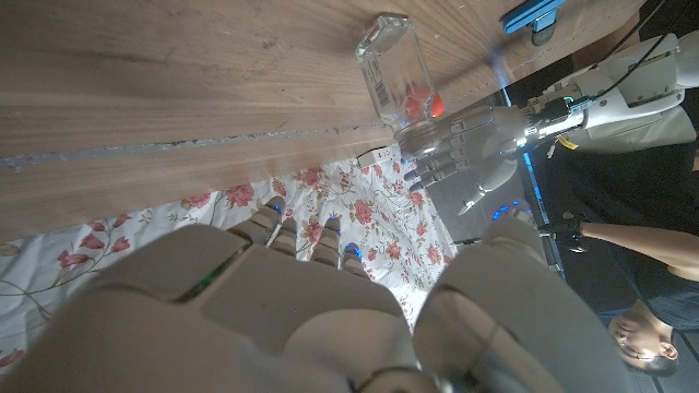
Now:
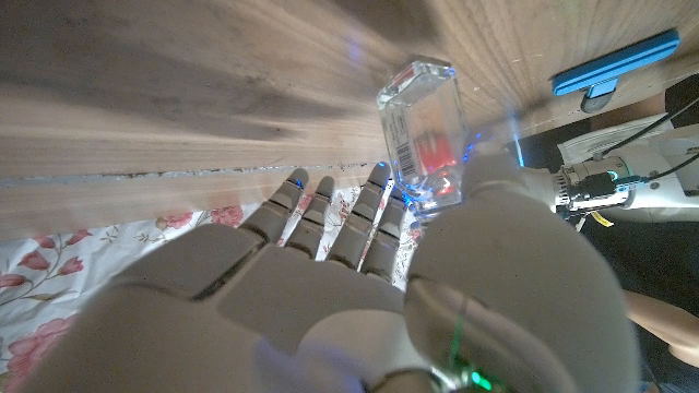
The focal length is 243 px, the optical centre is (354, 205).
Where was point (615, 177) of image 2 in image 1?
[570, 101]
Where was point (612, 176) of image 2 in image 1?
[567, 100]
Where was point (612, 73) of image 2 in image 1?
[549, 6]
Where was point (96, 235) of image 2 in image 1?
[135, 218]
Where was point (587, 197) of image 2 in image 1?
[547, 121]
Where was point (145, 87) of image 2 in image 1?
[199, 58]
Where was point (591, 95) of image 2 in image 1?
[537, 29]
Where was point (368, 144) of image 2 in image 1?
[357, 103]
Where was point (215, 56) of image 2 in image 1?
[244, 28]
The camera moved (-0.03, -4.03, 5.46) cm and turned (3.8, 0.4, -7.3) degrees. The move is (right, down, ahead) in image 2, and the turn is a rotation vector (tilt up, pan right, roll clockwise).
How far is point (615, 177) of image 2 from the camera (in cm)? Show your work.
Match in image 1: (570, 101)
Lens distortion: small, but non-square pixels can throw off triangulation
Estimated depth ≈ 28.0 cm
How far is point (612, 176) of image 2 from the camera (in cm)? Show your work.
Match in image 1: (567, 100)
Lens distortion: small, but non-square pixels can throw off triangulation
Estimated depth ≈ 28.1 cm
